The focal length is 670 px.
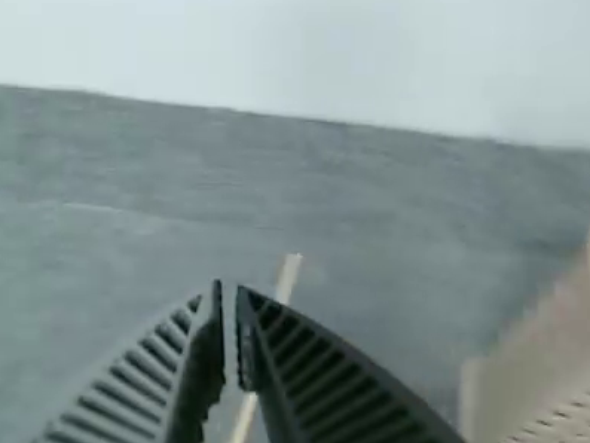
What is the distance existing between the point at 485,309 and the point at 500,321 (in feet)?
0.039

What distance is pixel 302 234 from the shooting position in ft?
1.523

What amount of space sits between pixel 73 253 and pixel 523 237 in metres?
0.316

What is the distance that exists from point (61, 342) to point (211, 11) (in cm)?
23.1

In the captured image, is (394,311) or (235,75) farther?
(235,75)

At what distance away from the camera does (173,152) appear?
1.582 ft

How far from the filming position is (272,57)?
18.66 inches

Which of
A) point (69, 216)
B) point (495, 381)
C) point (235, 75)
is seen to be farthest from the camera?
point (235, 75)

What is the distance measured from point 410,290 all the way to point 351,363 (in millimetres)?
356

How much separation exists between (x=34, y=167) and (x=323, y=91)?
0.702 feet

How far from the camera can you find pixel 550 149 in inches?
21.68

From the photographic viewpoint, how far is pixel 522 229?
1.642ft

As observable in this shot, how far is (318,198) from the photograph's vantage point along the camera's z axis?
0.483 metres

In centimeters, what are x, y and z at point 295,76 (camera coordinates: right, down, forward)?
(0.0, -10.7, 49.0)

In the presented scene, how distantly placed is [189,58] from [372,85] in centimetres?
13.6

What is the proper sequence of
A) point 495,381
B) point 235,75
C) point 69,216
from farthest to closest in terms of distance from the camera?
point 235,75 → point 69,216 → point 495,381

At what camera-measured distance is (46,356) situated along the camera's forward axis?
38.9cm

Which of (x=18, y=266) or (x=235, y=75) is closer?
(x=18, y=266)

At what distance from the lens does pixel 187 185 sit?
1.540 feet

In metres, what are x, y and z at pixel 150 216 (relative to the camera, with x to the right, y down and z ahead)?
(-0.097, -0.004, 0.451)

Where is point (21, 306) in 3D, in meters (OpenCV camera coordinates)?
(-0.164, 0.051, 0.401)

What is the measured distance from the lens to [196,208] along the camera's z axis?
1.510 feet

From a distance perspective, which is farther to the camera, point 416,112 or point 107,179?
point 416,112
